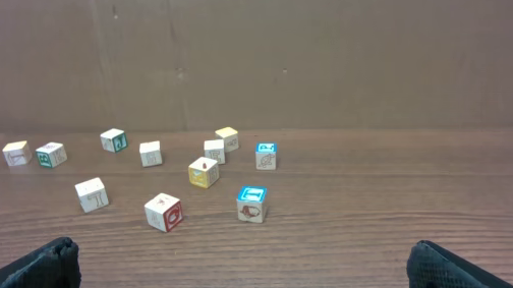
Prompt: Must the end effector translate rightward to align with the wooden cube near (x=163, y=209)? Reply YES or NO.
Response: NO.

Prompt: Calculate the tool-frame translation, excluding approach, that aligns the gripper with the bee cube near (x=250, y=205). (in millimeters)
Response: To center the bee cube near (x=250, y=205) on the tool axis, the gripper moves 2 mm left and 161 mm down.

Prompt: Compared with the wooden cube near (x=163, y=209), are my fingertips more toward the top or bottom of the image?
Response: The fingertips are closer to the bottom edge than the wooden cube near (x=163, y=209).

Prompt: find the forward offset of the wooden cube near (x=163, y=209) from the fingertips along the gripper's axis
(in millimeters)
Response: The forward offset of the wooden cube near (x=163, y=209) from the gripper's fingertips along the gripper's axis is 236 mm.

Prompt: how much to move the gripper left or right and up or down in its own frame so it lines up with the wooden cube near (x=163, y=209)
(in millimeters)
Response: The in-plane displacement from the gripper axis to the wooden cube near (x=163, y=209) amounts to 102 mm left and 161 mm down.

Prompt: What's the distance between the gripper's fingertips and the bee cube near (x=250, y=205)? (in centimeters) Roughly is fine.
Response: Straight-line range from the fingertips to the bee cube near (x=250, y=205): 29 cm.

